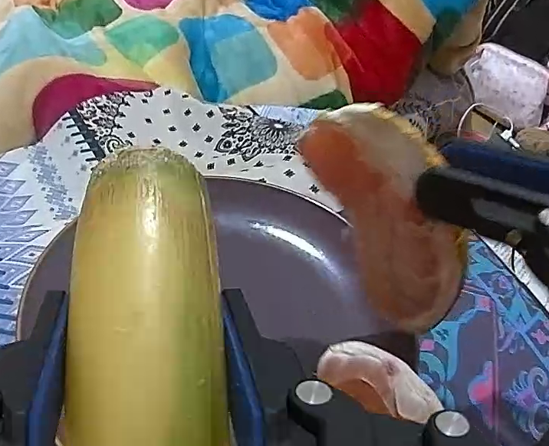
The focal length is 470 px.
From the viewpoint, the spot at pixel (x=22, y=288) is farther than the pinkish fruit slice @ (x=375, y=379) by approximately 59 mm.
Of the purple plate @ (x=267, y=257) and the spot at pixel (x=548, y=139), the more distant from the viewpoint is the spot at pixel (x=548, y=139).
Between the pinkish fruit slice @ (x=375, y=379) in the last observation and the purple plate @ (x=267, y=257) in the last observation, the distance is 119 mm.
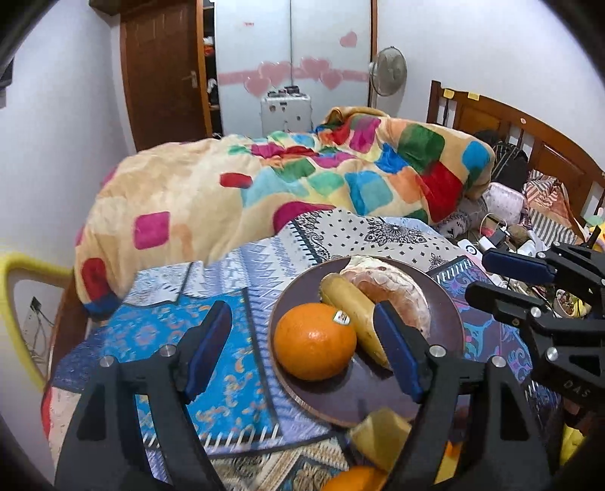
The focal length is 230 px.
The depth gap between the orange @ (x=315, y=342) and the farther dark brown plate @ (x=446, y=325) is 41 mm.
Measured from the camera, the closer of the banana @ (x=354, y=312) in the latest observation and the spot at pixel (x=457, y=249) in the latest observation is the banana @ (x=354, y=312) in the latest observation.
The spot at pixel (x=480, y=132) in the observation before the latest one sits 884 mm from the camera.
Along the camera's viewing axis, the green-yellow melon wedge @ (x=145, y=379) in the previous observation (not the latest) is 86 mm out.
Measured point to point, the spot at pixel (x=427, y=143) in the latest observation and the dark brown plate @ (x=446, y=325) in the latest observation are 578 mm apart.
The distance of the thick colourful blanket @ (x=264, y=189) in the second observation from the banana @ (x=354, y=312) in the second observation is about 335 mm.
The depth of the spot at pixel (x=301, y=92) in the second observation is 1683 mm.
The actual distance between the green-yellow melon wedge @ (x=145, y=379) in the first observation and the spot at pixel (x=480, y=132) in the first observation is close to 939 mm.
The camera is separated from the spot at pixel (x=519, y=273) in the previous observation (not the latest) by 319 mm.
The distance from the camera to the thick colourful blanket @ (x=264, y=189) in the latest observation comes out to 457 mm.
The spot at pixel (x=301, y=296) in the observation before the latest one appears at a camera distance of 255 mm.
